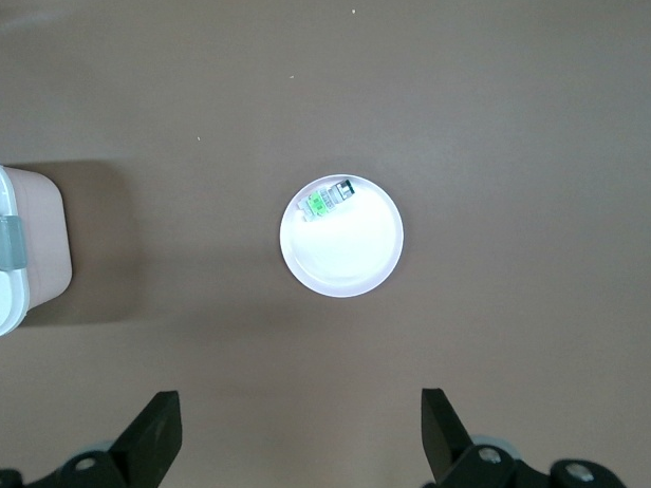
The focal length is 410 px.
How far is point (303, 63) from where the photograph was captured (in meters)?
0.60

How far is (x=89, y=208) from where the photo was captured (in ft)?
2.09

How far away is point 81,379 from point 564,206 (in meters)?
0.82

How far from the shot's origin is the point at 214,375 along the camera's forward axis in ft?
2.17

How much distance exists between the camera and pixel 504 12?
1.928ft

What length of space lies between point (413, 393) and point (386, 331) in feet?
0.37

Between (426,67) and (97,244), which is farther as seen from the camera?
(97,244)

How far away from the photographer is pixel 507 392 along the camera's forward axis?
2.135ft

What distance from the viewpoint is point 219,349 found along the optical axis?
0.66 meters

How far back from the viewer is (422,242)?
628 mm

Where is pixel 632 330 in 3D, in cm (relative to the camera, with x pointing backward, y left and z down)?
(-63.4, -48.4, 13.6)

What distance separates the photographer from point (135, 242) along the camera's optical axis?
2.102ft

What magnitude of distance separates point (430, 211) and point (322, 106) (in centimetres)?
22.7

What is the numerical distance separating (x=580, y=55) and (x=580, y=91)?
0.166 feet

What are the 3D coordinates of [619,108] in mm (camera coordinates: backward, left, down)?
(-598, -435, -201)

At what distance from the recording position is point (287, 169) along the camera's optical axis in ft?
2.04

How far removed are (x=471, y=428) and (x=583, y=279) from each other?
0.30 metres

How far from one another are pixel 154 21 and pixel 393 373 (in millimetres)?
648

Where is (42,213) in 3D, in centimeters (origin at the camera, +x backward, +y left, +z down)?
(-57.0, 39.6, -4.2)

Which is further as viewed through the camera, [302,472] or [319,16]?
[302,472]
